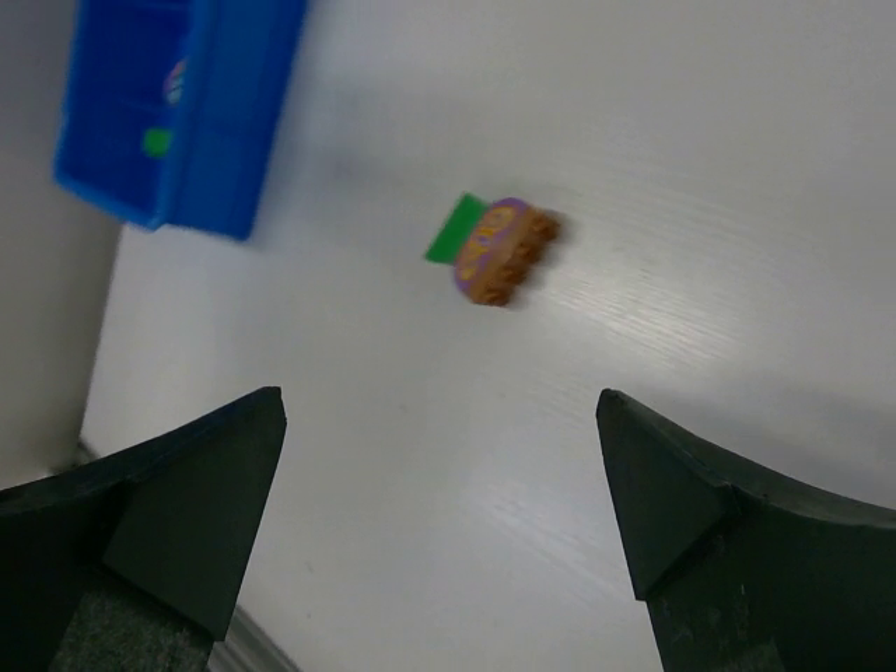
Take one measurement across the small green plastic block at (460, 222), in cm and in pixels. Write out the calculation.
Real size ≈ 4.5 cm
Edges: (436, 262), (476, 198)
Apparent size = √((476 − 436)² + (262 − 198)²) = 75 px
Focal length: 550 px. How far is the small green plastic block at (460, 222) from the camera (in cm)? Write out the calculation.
Distance = focal length × real size ÷ apparent size = 550 × 4.5 ÷ 75 = 33.0 cm
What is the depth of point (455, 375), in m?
0.36
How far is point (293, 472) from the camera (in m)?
0.44
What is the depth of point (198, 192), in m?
0.43
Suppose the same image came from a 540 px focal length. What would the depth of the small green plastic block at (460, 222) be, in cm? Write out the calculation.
Distance = focal length × real size ÷ apparent size = 540 × 4.5 ÷ 75 = 32.4 cm
